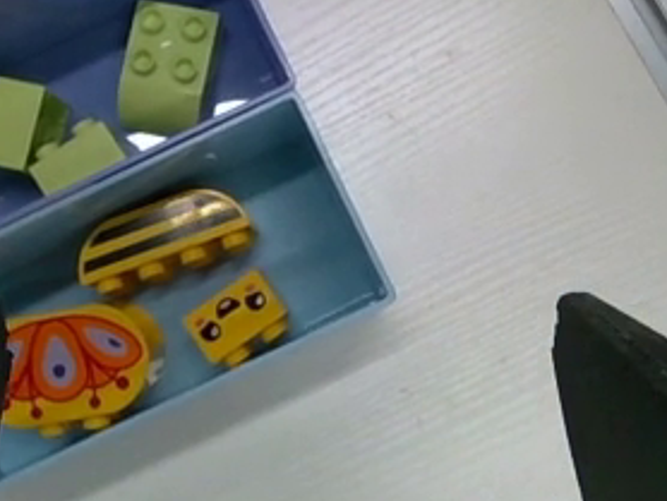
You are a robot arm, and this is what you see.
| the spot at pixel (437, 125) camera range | 15 in |
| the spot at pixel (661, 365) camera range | 4 in |
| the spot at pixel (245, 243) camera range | 13 in |
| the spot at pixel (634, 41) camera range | 15 in |
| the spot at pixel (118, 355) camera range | 13 in |
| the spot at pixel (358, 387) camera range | 14 in |
